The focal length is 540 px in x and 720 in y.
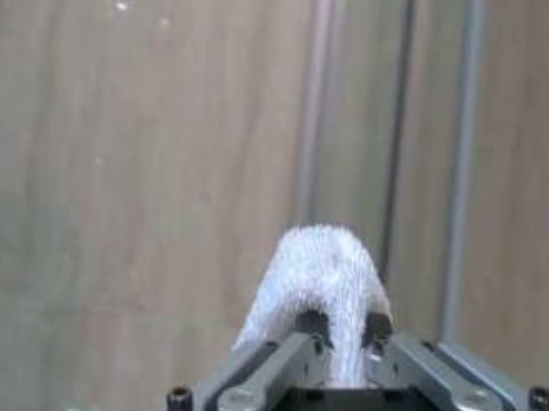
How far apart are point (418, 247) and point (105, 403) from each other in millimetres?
562

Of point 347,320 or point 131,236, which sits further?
point 131,236

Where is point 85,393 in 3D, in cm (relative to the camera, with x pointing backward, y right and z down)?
(-88.7, -29.5, 22.1)

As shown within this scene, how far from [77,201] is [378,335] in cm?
77.3

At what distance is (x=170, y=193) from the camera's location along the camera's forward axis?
0.901 meters

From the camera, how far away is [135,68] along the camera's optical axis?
888mm

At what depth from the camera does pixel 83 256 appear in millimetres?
884

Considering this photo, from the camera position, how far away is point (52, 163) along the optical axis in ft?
2.867

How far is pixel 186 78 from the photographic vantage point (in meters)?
0.900

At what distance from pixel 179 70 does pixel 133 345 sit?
34.4 cm

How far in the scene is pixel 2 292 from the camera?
868 millimetres

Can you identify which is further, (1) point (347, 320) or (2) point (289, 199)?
(2) point (289, 199)

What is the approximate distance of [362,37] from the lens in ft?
3.043

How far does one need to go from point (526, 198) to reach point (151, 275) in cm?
70.6

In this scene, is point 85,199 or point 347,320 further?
point 85,199

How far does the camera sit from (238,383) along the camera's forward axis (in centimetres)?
15.3

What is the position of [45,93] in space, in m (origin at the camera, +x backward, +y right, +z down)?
(-0.870, -0.360, -0.134)

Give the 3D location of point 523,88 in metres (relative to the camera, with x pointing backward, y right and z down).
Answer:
(-1.005, 0.489, -0.171)

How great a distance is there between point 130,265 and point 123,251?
2.1 centimetres

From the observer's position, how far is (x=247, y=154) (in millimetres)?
918

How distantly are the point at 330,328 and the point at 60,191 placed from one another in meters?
0.773
